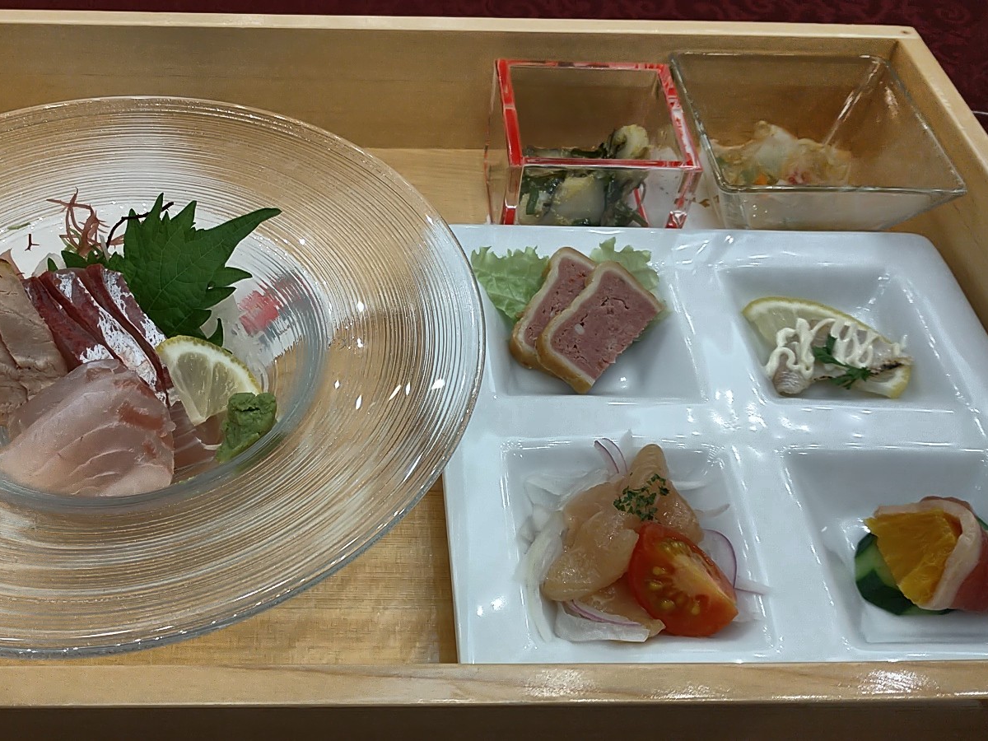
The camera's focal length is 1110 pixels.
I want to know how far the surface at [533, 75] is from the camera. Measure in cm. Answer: 43.0 cm
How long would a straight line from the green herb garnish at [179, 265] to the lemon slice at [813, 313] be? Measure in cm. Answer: 23.3 cm
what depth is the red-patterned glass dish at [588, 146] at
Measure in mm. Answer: 456 mm
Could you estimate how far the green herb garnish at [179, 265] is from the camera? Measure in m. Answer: 0.340 m
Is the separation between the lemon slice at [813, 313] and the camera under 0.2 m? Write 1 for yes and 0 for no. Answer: 0
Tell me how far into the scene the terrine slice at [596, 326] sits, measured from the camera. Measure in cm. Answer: 39.2 cm
